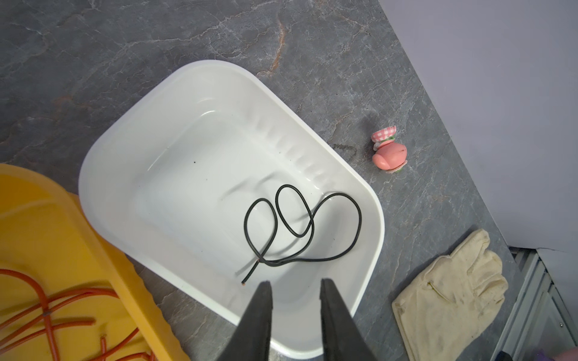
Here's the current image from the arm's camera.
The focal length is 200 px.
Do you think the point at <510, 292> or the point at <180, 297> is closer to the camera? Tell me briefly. I'd say the point at <180, 297>.
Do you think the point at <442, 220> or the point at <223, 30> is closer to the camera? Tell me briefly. I'd say the point at <223, 30>.
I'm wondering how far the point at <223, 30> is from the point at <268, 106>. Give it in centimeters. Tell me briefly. ~13.4 cm
